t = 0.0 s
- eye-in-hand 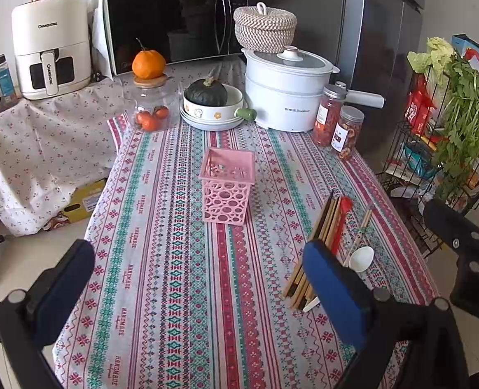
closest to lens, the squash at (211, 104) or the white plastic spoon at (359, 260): white plastic spoon
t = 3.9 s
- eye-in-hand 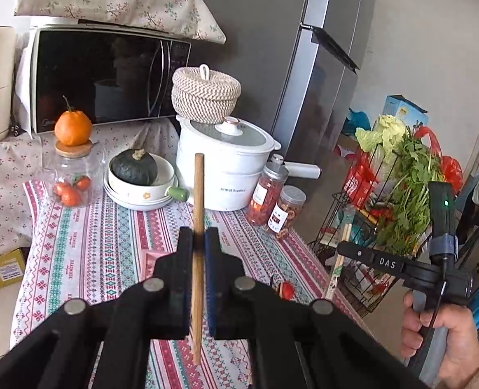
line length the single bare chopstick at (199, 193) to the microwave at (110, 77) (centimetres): 55.5
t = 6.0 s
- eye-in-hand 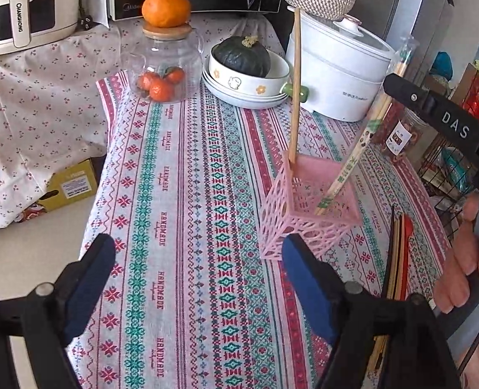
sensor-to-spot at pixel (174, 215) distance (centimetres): 28.6
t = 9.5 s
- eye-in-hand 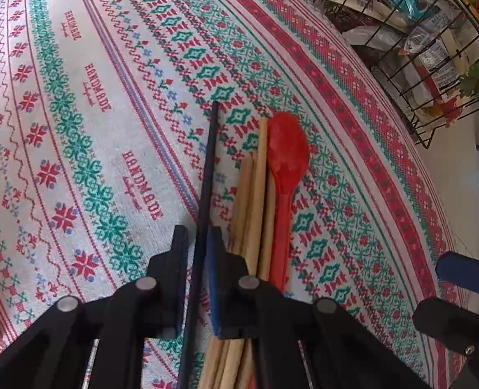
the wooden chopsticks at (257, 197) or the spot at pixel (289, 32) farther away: spot at pixel (289, 32)
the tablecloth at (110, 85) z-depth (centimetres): 13.0
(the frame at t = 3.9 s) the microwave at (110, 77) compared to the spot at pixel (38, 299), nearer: spot at pixel (38, 299)
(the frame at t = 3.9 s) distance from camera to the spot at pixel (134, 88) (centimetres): 59.8
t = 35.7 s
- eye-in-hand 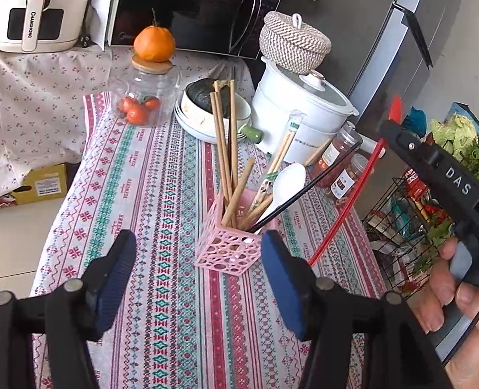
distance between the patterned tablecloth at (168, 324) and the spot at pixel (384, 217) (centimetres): 61.1
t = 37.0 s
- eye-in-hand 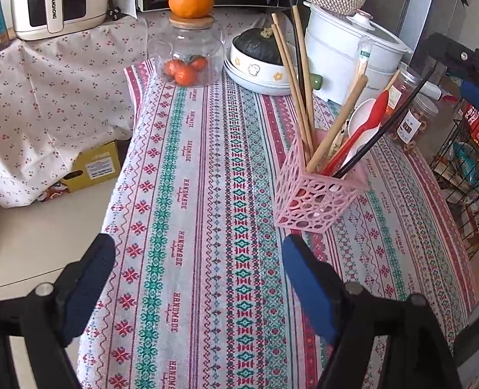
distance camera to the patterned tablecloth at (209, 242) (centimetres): 27.6
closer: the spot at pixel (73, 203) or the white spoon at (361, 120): white spoon at (361, 120)
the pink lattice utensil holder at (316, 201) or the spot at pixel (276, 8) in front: pink lattice utensil holder at (316, 201)
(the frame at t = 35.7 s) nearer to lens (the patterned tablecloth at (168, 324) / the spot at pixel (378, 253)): patterned tablecloth at (168, 324)
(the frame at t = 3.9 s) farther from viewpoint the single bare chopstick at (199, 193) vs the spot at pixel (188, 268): single bare chopstick at (199, 193)
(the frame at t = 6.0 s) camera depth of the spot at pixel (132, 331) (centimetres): 20.1
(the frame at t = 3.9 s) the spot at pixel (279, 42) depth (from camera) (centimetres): 67.5
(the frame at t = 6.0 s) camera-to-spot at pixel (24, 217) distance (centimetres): 48.9
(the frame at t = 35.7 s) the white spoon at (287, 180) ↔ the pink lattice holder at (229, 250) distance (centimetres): 10.8
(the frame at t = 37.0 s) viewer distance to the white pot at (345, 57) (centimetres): 39.8
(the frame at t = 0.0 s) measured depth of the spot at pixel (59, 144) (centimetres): 59.8
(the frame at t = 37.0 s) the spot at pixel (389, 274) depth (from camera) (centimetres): 28.7
